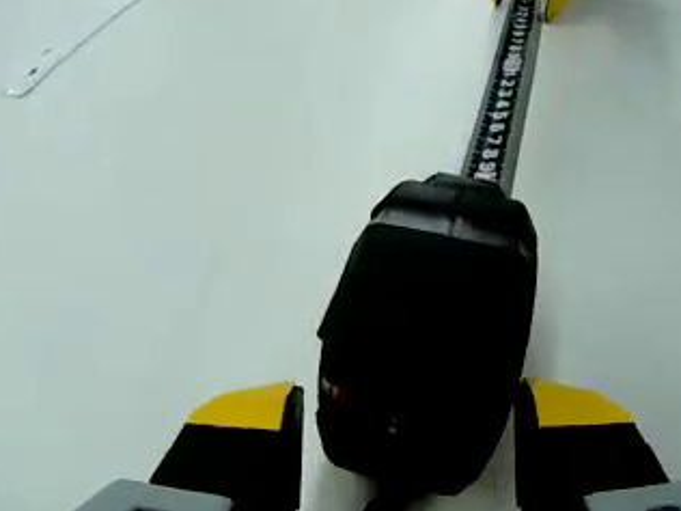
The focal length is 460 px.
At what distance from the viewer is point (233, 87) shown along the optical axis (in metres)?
0.28

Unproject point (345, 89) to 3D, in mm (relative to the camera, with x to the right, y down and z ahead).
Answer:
(1, -102, 269)

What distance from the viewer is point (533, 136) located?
9.12 inches

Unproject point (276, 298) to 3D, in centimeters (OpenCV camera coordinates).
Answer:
(-2.8, 1.9, 19.7)

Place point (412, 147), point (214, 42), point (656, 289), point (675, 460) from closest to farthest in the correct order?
point (675, 460), point (656, 289), point (412, 147), point (214, 42)

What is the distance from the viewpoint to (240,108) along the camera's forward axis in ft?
0.88

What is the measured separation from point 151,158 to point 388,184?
143 millimetres

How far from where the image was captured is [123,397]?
17.4cm

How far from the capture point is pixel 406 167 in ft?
0.75

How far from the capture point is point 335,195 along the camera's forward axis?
22.5cm

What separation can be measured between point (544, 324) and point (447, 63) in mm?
185

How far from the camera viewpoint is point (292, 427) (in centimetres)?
10.2

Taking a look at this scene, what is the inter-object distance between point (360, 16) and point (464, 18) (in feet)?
0.27

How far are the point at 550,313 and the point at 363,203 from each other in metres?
0.10

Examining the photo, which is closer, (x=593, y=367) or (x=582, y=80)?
(x=593, y=367)

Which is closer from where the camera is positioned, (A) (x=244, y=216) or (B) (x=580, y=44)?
(A) (x=244, y=216)

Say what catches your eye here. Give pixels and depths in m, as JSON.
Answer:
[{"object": "case", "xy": [427, 333], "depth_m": 0.083}]

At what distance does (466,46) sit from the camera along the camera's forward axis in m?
0.28
